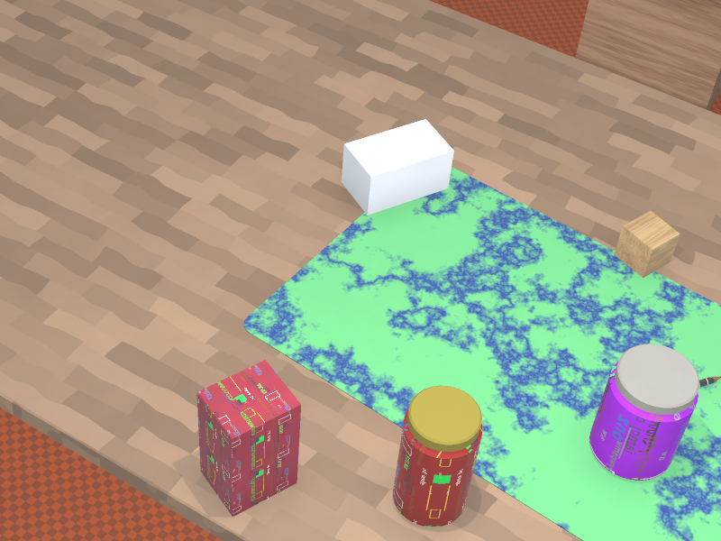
Prompt: the box at x=397, y=166, width
[meters]
Response: 0.09 metres.

Prompt: Measure the jar at x=644, y=411 for me, longest side. [meters]
Response: 0.15 metres.

Prompt: At what distance from the camera does the jar at x=644, y=411 appear in meters?
Response: 1.18 metres.

Prompt: Work out how long the box at x=397, y=166 is. [meters]
Response: 0.14 metres.

Prompt: Would the jar at x=644, y=411 make it through a 0.2 metres-wide passage? (yes/no)
Response: Yes.

